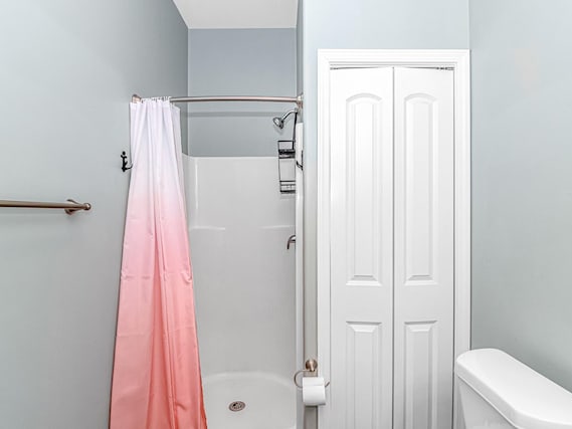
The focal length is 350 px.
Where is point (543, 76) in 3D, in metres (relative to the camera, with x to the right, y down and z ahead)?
(0.77, -0.41, 1.04)

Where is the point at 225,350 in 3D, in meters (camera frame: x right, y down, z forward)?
(-0.44, 0.99, 2.53)

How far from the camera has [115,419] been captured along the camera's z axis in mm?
1403

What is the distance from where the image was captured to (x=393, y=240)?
4.77 ft

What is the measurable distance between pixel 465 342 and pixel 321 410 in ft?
2.23

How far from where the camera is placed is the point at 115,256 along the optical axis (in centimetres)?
147

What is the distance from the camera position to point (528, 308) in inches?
44.2

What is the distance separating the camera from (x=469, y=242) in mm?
1452

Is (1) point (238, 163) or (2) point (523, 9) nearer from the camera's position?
(2) point (523, 9)

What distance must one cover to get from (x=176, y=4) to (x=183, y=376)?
7.53 feet

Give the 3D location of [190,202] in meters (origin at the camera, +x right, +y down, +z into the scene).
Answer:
(-0.69, -0.09, 2.52)

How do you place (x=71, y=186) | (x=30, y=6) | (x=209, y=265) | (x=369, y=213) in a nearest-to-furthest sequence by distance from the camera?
(x=30, y=6) < (x=71, y=186) < (x=369, y=213) < (x=209, y=265)

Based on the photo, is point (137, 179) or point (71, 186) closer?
point (71, 186)

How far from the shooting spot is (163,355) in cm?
155

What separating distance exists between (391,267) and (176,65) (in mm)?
1942

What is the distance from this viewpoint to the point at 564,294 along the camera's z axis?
38.2 inches

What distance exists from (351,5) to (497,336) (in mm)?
1442

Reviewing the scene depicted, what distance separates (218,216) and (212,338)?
89cm

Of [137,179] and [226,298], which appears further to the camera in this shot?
[226,298]

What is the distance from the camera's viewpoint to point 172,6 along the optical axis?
2291 mm

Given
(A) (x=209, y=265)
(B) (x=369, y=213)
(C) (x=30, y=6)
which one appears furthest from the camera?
(A) (x=209, y=265)

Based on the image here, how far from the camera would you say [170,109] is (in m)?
1.64

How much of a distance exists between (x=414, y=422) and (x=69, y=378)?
4.41 feet
